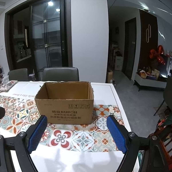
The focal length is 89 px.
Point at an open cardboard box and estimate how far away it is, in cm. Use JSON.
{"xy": [64, 105], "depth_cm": 32.1}
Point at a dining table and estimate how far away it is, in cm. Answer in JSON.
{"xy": [105, 91], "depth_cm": 63.3}
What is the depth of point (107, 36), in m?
1.129
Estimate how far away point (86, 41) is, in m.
1.227
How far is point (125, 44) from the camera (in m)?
2.625
